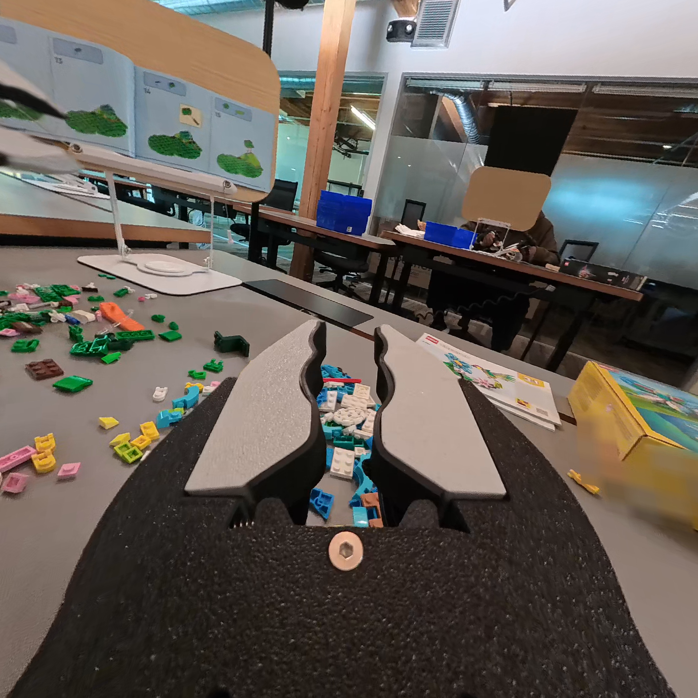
Prompt: Okay, how far behind point (118, 436) does point (235, 12) sit, in meters? Round it. Leave out the unit.
Response: 3.72

Prompt: Which has the lower depth value, the yellow set box at (634, 411) or point (442, 33)?
Response: yellow set box at (634, 411)

Prompt: i need the depth for point (149, 396)
Give it in meters. Round it. Leave out the unit.
Response: 0.24

